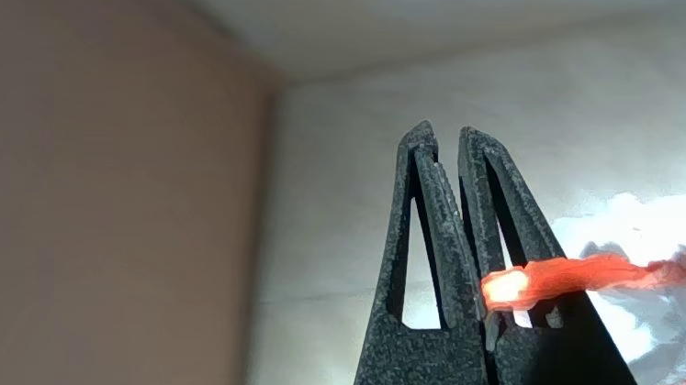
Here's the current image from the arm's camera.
Comparing the point at (x=133, y=158) with the point at (x=57, y=349), the nearer to the camera is the point at (x=57, y=349).
The point at (x=453, y=21) is at a depth of 41 inches.
The 3D distance between the point at (x=81, y=180) and the point at (x=57, y=349) comes to 10 inches.
The point at (x=415, y=116) is at a depth of 44 inches.
